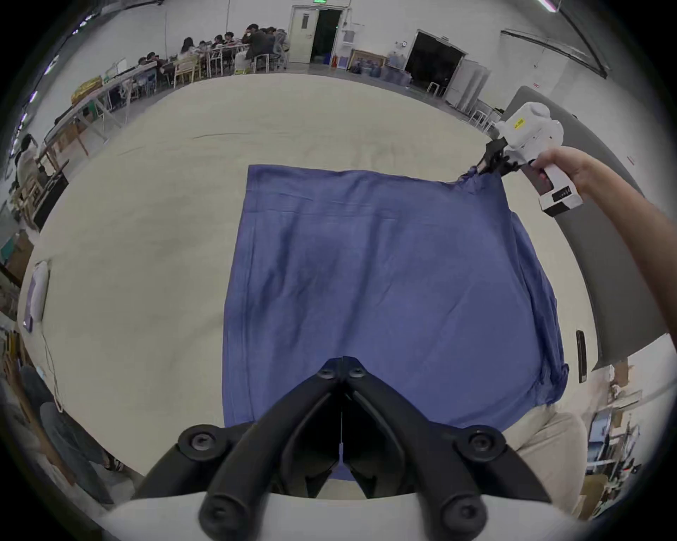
(1) the depth at the point at (375, 96) (cm)?
Solution: 68.2
